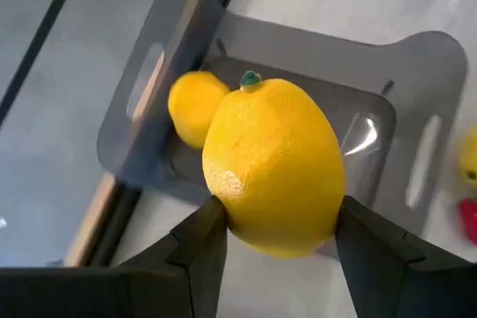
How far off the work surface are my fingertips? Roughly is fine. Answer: I'd estimate 127 mm.
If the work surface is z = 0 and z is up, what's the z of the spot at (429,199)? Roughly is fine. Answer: It's 0 mm up.
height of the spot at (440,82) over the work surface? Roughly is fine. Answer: Its height is 72 mm.
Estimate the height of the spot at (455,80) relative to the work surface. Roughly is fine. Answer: Its height is 78 mm.
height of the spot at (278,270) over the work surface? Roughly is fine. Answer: Its height is 0 mm.
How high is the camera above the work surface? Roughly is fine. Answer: It's 238 mm up.
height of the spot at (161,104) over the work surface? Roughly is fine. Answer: Its height is 46 mm.
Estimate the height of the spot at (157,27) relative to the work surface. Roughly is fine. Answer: Its height is 73 mm.
